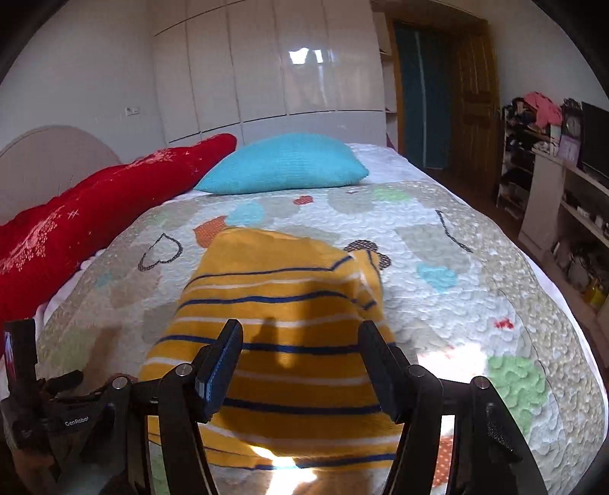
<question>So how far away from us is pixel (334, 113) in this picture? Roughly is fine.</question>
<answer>169cm</answer>
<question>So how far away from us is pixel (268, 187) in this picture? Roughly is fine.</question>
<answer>55cm</answer>
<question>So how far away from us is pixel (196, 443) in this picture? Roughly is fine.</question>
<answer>4cm</answer>
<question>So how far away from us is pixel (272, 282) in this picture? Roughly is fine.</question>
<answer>20cm</answer>
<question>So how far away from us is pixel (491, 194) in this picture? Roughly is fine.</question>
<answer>170cm</answer>
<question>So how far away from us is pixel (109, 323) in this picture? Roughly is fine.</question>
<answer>25cm</answer>
